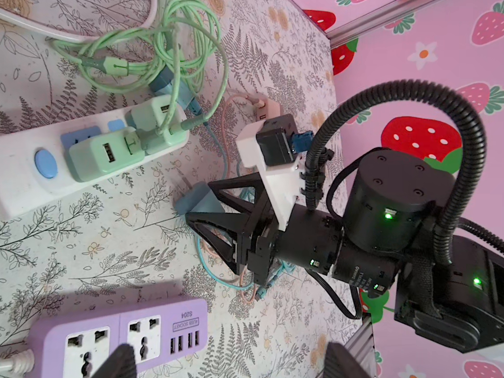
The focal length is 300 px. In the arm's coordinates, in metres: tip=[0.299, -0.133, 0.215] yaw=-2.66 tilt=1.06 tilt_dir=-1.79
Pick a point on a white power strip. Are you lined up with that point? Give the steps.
White power strip: at (5, 156)
Going straight down, the gripper lands at: (30, 306)
Gap right in the picture ≈ -0.039 m
Gap up in the picture ≈ 0.092 m
Picture right, in the arm's axes = (cos(yaw), sin(yaw)) = (cos(-2.66), sin(-2.66)) = (-0.886, -0.463)
Picture up, in the arm's axes = (-sin(yaw), cos(yaw)) = (0.463, -0.886)
Move = gap right × picture right + gap up × picture up = -0.039 × (-0.886, -0.463) + 0.092 × (0.463, -0.886) = (0.077, -0.063) m
Target = tip + move = (0.299, -0.133) + (0.077, -0.063) = (0.376, -0.196) m
Length of the move = √(0.077² + (-0.063)²) = 0.099 m
Lined up (within 0.02 m)? 0.099 ≥ 0.02, so no
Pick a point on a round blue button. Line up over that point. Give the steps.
Round blue button: at (46, 164)
Going straight down, the gripper lands at: (30, 306)
Gap right in the picture ≈ -0.014 m, after correcting for the viewing angle (in raw pixels, the point is right of the landing spot)
Gap up in the picture ≈ 0.093 m
Picture right, in the arm's axes = (cos(yaw), sin(yaw)) = (cos(-2.66), sin(-2.66)) = (-0.886, -0.463)
Picture up, in the arm's axes = (-sin(yaw), cos(yaw)) = (0.463, -0.886)
Move = gap right × picture right + gap up × picture up = -0.014 × (-0.886, -0.463) + 0.093 × (0.463, -0.886) = (0.055, -0.076) m
Target = tip + move = (0.299, -0.133) + (0.055, -0.076) = (0.354, -0.209) m
Length of the move = √(0.055² + (-0.076)²) = 0.094 m
Lined up before the move (within 0.02 m)? 0.094 ≥ 0.02, so no
